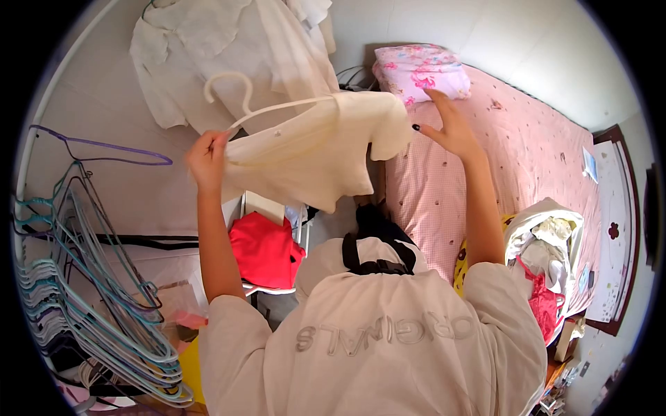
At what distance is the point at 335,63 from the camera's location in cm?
106.7

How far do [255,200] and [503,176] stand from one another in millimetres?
1228

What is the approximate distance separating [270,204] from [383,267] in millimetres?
777

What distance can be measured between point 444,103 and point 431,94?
0.027m

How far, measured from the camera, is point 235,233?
916 mm

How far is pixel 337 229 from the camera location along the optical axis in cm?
134.2

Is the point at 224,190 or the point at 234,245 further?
the point at 234,245

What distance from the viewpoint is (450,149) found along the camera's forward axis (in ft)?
0.984

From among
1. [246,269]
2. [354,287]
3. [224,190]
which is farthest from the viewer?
[246,269]

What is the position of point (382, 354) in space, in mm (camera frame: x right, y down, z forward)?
(41, 118, 153)

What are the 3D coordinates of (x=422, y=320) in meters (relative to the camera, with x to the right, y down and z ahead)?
(0.090, 0.105, 0.187)

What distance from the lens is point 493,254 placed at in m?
0.291

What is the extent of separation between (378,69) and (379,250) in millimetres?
854

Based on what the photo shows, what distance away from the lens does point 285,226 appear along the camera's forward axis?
958 mm

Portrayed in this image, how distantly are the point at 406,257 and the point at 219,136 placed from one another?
397mm

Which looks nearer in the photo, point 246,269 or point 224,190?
point 224,190

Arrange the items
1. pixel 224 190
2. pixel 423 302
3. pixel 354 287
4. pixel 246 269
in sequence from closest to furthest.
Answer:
pixel 423 302 → pixel 354 287 → pixel 224 190 → pixel 246 269

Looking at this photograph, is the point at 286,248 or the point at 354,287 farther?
the point at 286,248

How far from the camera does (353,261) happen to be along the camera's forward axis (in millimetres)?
402

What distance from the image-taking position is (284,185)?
46.0 cm

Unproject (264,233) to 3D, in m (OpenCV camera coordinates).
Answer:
(-0.310, 0.072, 0.899)

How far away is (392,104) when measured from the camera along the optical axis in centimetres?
28.2

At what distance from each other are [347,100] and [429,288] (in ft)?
0.864
